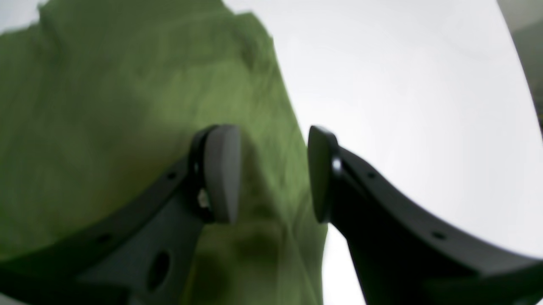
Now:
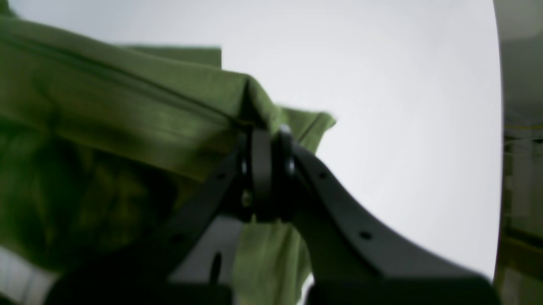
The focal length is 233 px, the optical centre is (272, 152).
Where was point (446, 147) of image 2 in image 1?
[505, 203]
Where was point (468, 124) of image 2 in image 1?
[526, 169]
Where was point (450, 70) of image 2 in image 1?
[486, 109]
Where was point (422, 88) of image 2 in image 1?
[457, 138]
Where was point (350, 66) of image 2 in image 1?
[366, 132]
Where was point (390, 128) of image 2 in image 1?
[429, 194]
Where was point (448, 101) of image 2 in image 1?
[493, 145]
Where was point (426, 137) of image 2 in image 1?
[477, 197]
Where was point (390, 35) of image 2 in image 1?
[405, 86]
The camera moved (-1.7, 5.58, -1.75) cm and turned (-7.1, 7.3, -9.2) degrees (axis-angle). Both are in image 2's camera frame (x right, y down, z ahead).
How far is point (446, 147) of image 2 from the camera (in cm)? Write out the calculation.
In image 1: (505, 203)
Lens distortion: small
Without the rotation = (505, 203) rotated by (7.1, -7.3, 9.2) degrees = (440, 199)
Disparity in y = 199 − 147 = 52 px
Pixels from centre = 199 − 152 = 47 px
Depth = (focal length × move down − pixels from centre × move ahead) / disparity = (233 × 5.58 − 47 × (-1.75)) / 52 = (1300.14 − (-82.25)) / 52 = 1382.39 / 52 = 26.6 cm
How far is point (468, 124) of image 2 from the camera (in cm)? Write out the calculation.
In image 1: (526, 169)
Lens distortion: small
Without the rotation = (526, 169) rotated by (7.1, -7.3, 9.2) degrees = (464, 173)
Disparity in y = 173 − 124 = 49 px
Pixels from centre = 173 − 152 = 21 px
Depth = (focal length × move down − pixels from centre × move ahead) / disparity = (233 × 5.58 − 21 × (-1.75)) / 49 = (1300.14 − (-36.75)) / 49 = 1336.89 / 49 = 27.3 cm
